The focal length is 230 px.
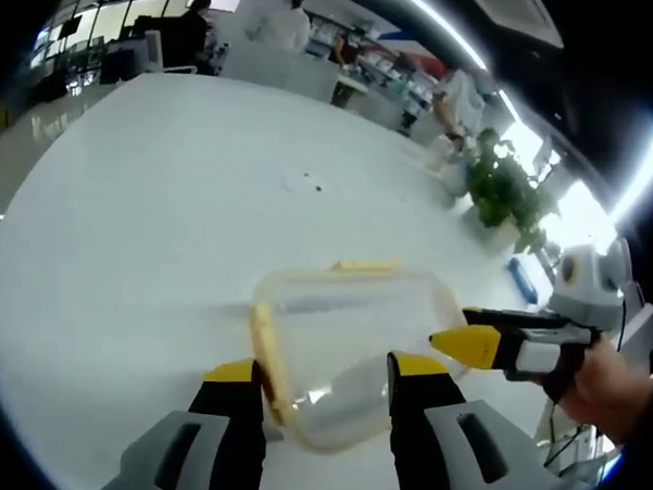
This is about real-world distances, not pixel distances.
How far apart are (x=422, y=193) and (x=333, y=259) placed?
40.3 centimetres

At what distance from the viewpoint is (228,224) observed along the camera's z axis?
22.4 centimetres

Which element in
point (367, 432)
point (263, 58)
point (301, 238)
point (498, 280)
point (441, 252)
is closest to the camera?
point (367, 432)

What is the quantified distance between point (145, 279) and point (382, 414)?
228 millimetres

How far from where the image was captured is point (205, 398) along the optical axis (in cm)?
6.5

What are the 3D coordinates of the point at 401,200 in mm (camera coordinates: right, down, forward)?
(155, -93, 455)

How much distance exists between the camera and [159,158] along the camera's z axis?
23.5 centimetres

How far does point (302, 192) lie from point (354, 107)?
9.206 ft

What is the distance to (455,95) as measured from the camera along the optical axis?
40.31 inches

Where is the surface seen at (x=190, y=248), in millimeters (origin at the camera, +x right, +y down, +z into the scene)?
(-126, 2, 187)

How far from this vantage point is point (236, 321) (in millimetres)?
168

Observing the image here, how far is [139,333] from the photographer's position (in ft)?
0.396

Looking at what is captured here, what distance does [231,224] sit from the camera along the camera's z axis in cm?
22.6

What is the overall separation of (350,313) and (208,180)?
0.223m

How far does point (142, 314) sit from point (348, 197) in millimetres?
317

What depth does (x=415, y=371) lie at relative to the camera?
84mm

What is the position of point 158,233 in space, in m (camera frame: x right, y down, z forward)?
(-0.161, -0.013, 0.178)

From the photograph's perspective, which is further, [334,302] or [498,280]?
[498,280]

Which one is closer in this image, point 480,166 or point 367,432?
point 367,432

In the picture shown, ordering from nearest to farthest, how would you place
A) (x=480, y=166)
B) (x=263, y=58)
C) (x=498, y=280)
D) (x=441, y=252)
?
(x=441, y=252), (x=498, y=280), (x=480, y=166), (x=263, y=58)

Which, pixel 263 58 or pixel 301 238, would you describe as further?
pixel 263 58

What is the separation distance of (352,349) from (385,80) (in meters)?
4.675

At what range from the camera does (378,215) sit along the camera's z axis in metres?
0.365
